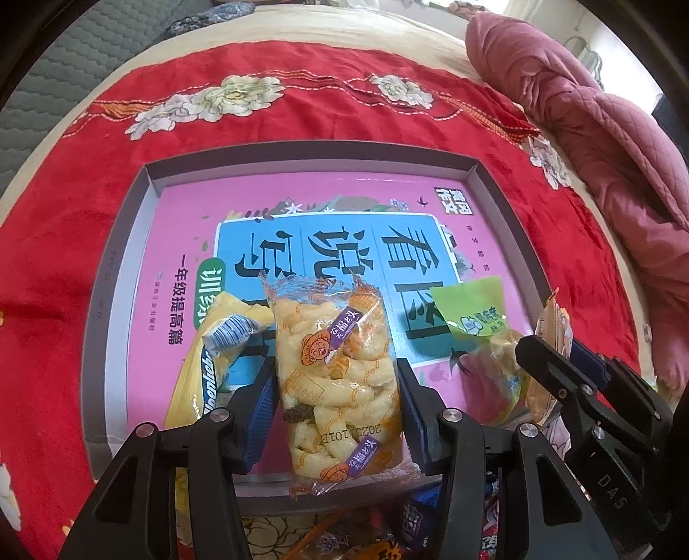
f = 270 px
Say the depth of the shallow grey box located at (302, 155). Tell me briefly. 0.189 m from the camera.
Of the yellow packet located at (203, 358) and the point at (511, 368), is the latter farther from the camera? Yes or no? yes
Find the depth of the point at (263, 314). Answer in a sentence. It's about 0.139 m away.
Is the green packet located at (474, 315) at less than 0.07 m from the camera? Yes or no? no
